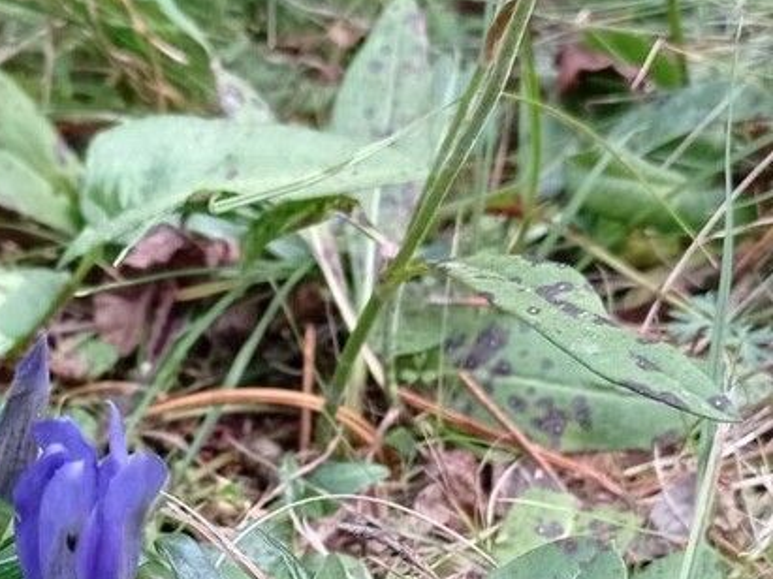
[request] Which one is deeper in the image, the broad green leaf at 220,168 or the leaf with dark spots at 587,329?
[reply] broad green leaf
